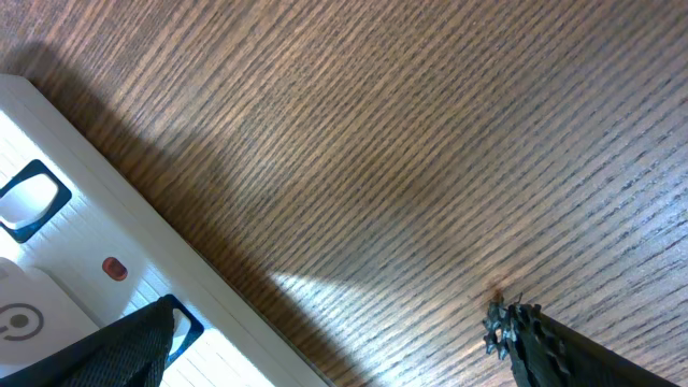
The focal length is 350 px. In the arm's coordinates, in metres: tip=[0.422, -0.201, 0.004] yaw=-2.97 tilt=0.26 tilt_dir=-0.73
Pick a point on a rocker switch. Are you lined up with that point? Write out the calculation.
Rocker switch: at (27, 199)
Going straight down, the gripper lands at: (348, 292)
Error right in the picture ≈ -0.089 m
Error up in the picture ≈ 0.031 m
Picture right, in the arm's axes = (cos(yaw), sin(yaw)) = (cos(-2.97), sin(-2.97)) = (-0.985, -0.171)
Picture up, in the arm's axes = (-sin(yaw), cos(yaw)) = (0.171, -0.985)
Move = error right * picture right + error up * picture up = -0.089 * (-0.985, -0.171) + 0.031 * (0.171, -0.985) = (0.093, -0.015) m
Goal = tip + move = (0.422, -0.201) + (0.093, -0.015) = (0.515, -0.216) m
Length of the move = sqrt(0.093^2 + (-0.015)^2) = 0.094 m
Lined up (within 0.02 m)? 0.094 >= 0.02, so no
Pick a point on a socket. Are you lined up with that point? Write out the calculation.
Socket: at (65, 253)
Going straight down, the gripper lands at: (348, 292)
Error right in the picture ≈ -0.078 m
Error up in the picture ≈ 0.016 m
Picture right, in the arm's axes = (cos(yaw), sin(yaw)) = (cos(-2.97), sin(-2.97)) = (-0.985, -0.171)
Picture up, in the arm's axes = (-sin(yaw), cos(yaw)) = (0.171, -0.985)
Move = error right * picture right + error up * picture up = -0.078 * (-0.985, -0.171) + 0.016 * (0.171, -0.985) = (0.080, -0.002) m
Goal = tip + move = (0.422, -0.201) + (0.080, -0.002) = (0.502, -0.203) m
Length of the move = sqrt(0.080^2 + (-0.002)^2) = 0.080 m
Lined up (within 0.02 m)? 0.080 >= 0.02, so no
